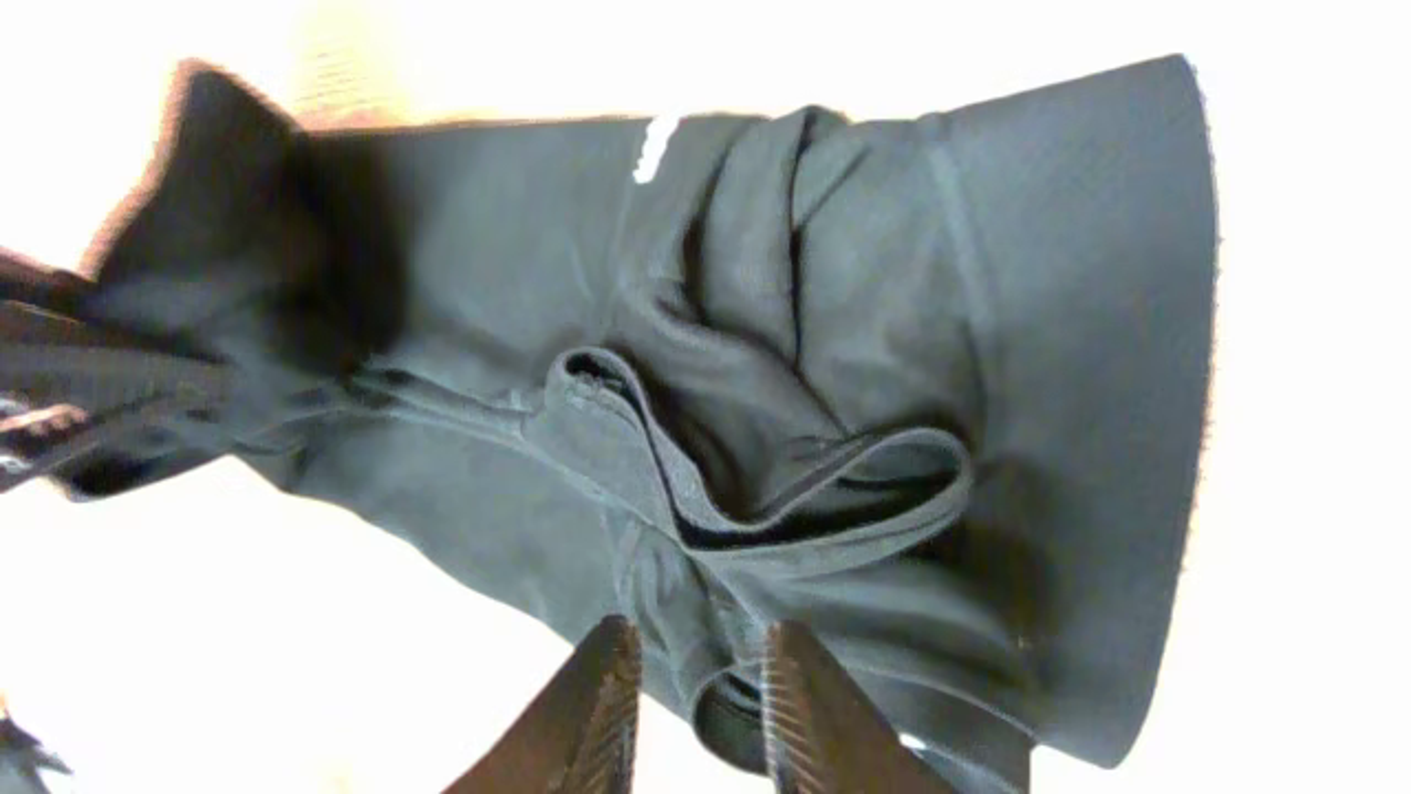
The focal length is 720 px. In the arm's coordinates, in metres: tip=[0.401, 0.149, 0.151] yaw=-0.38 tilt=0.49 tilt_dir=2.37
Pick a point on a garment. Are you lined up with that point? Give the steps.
Garment: pixel (777, 382)
Spot straight below the gripper: (887, 433)
Offset right in the picture ~ -0.038 m
Offset up in the picture ~ 0.008 m
Picture right, in the arm's axes = (cos(yaw), sin(yaw)) = (cos(-0.38), sin(-0.38)) = (0.929, -0.371)
Picture up, in the arm's axes = (-sin(yaw), cos(yaw)) = (0.371, 0.929)
Move = offset right * picture right + offset up * picture up = -0.038 * (0.929, -0.371) + 0.008 * (0.371, 0.929) = (-0.032, 0.022) m
Target = tip + move = (0.401, 0.149) + (-0.032, 0.022) = (0.369, 0.171) m
Length of the move = sqrt((-0.032)**2 + 0.022**2) = 0.039 m
Lined up (within 0.02 m)? 0.039 >= 0.02, so no
